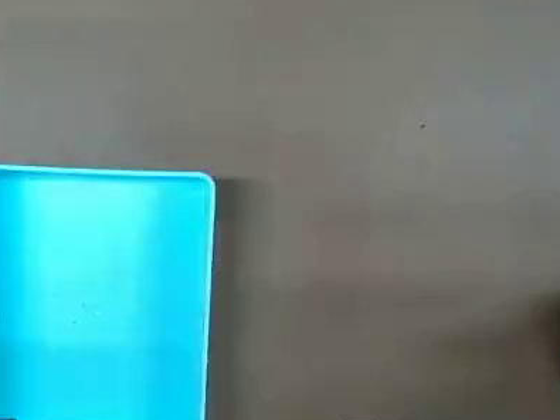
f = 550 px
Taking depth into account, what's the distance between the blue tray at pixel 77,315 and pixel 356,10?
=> Approximately 42.5 cm.
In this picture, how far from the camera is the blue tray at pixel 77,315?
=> The blue tray at pixel 77,315 sits about 56.5 cm away.
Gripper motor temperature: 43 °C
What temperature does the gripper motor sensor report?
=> The gripper motor temperature is 43 °C.
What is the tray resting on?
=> The tray is on a plain grey-brown surface.
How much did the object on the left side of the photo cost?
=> I can't tell its price from the photo.
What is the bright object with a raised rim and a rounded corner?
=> a blue tray
